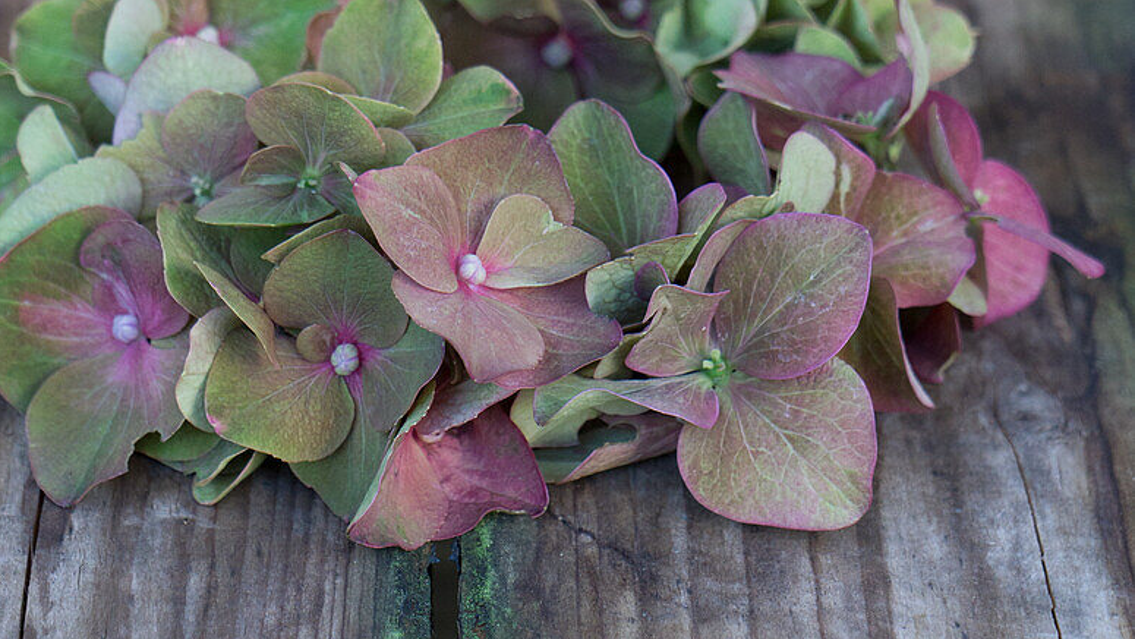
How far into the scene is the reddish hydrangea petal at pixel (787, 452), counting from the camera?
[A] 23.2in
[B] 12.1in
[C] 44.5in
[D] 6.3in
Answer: [B] 12.1in
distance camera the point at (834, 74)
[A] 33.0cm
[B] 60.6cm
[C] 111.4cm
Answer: [A] 33.0cm
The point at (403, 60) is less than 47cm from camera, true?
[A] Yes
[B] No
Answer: [A] Yes
